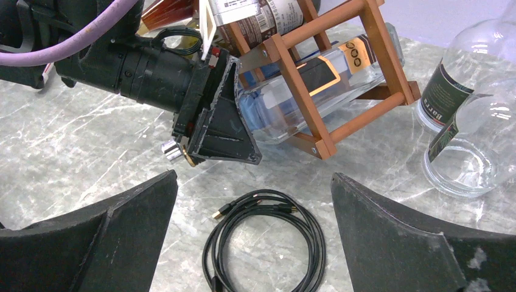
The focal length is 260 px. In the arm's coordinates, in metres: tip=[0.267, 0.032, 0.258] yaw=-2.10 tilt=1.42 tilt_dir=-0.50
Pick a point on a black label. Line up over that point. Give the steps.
Black label: pixel (445, 94)
Where the gripper would land: (284, 252)
Error right in the picture ≈ 0.230 m
Error up in the picture ≈ 0.182 m
Picture right, in the arm's axes = (cos(yaw), sin(yaw)) = (cos(-2.10), sin(-2.10)) = (-0.505, -0.863)
Picture up, in the arm's axes = (-sin(yaw), cos(yaw)) = (0.863, -0.505)
Move = error right × picture right + error up × picture up = 0.230 × (-0.505, -0.863) + 0.182 × (0.863, -0.505) = (0.041, -0.290) m
Goal = tip + move = (0.267, 0.032) + (0.041, -0.290) = (0.308, -0.258) m
Distance to move = √(0.041² + (-0.290)²) = 0.293 m
Lined up already (within 0.02 m)? 0.293 ≥ 0.02, so no
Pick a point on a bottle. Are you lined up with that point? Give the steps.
Bottle: pixel (475, 64)
Where the gripper would land: (284, 252)
Error right in the picture ≈ 0.247 m
Error up in the picture ≈ 0.187 m
Picture right, in the arm's axes = (cos(yaw), sin(yaw)) = (cos(-2.10), sin(-2.10)) = (-0.505, -0.863)
Picture up, in the arm's axes = (-sin(yaw), cos(yaw)) = (0.863, -0.505)
Move = error right × picture right + error up × picture up = 0.247 × (-0.505, -0.863) + 0.187 × (0.863, -0.505) = (0.037, -0.308) m
Goal = tip + move = (0.267, 0.032) + (0.037, -0.308) = (0.304, -0.276) m
Distance to move = √(0.037² + (-0.308)²) = 0.310 m
Lined up (within 0.02 m)? 0.310 ≥ 0.02, so no
